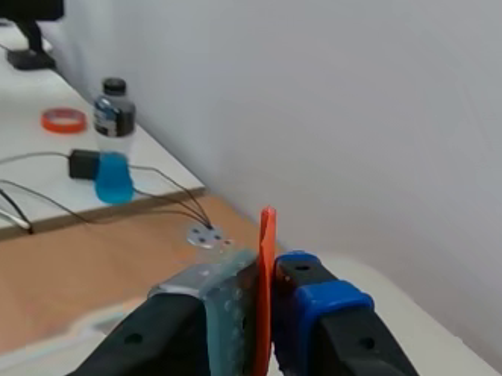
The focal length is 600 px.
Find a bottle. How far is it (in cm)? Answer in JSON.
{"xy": [112, 105], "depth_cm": 96.3}
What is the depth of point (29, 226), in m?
0.970
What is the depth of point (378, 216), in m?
0.859
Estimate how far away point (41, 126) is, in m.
1.229
